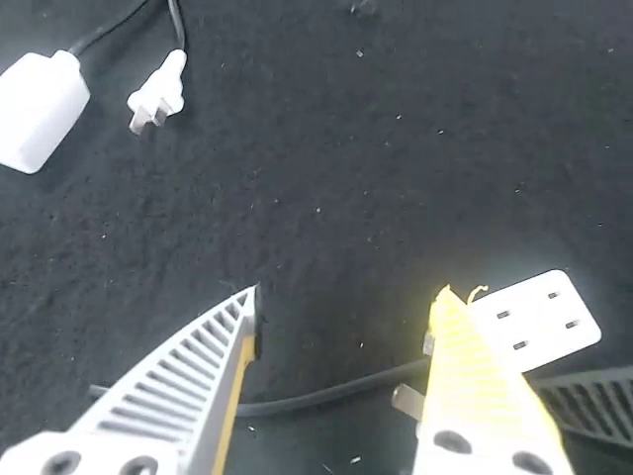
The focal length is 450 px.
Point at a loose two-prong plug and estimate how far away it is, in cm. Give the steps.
Location: (153, 94)
Opposite edges: (146, 80), (179, 111)
Apparent size = sqrt((179 - 146)^2 + (111 - 80)^2) = 45 px
Actual size ≈ 2.1 cm
Distance = focal length * actual size / apparent size = 450 * 2.1 / 45 = 21.0 cm
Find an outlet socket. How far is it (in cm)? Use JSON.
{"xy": [40, 94], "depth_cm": 19.2}
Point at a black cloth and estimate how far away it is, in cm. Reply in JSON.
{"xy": [396, 148], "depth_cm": 22.2}
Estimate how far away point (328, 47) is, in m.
0.250
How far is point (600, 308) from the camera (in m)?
0.190
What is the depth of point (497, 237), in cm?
20.3
